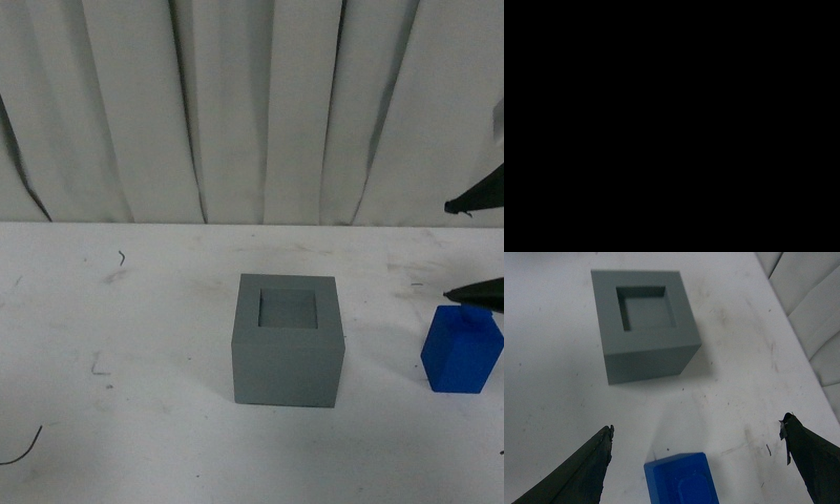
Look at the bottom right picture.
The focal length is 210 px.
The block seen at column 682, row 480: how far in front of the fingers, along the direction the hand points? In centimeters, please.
1.7cm.
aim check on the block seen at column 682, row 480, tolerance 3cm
No.
